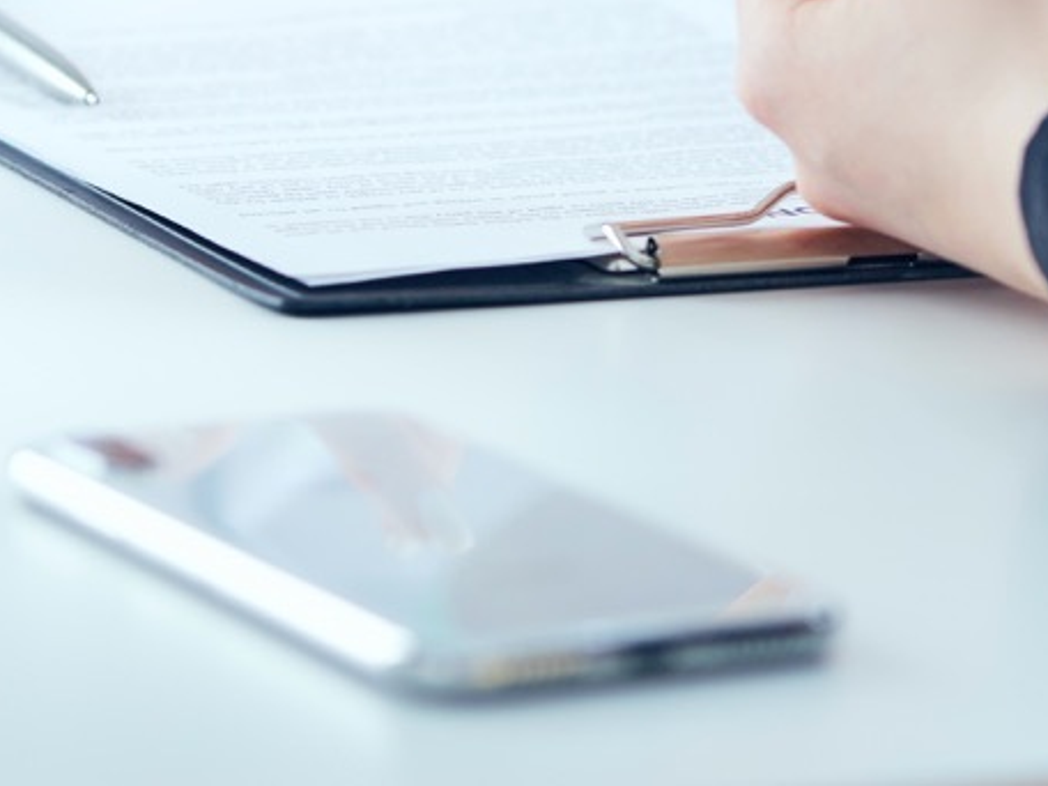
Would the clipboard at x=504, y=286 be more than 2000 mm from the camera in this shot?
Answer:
no
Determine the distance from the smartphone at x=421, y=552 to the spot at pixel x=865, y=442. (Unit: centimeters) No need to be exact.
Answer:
11
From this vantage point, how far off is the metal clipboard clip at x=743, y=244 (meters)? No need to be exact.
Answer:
0.95
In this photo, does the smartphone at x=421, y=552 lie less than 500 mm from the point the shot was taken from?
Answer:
no
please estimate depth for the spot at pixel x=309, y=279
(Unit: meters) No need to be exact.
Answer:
0.93
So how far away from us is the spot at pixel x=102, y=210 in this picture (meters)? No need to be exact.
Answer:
0.99
